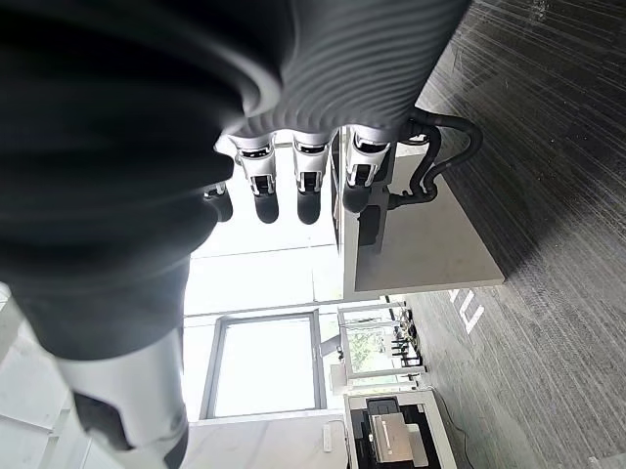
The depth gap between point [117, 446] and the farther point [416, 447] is 73 in.
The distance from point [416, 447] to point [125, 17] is 94 in.
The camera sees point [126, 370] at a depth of 2 in.
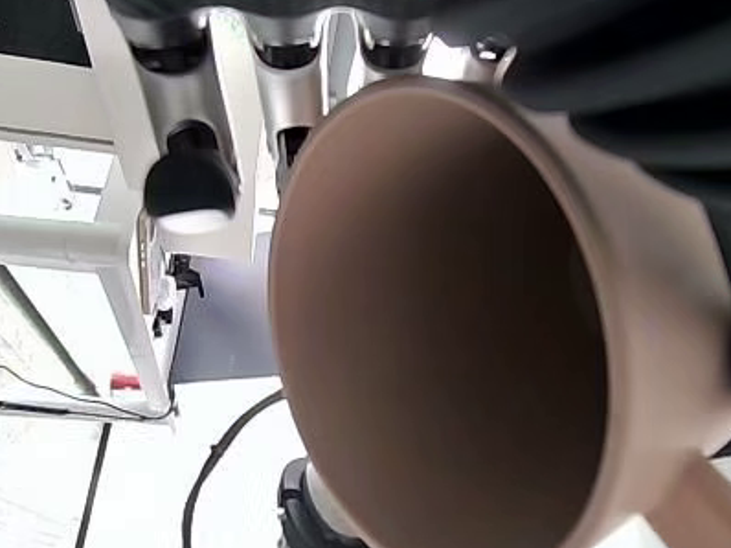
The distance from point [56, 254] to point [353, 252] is 28 in.
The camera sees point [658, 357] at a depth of 3 in.
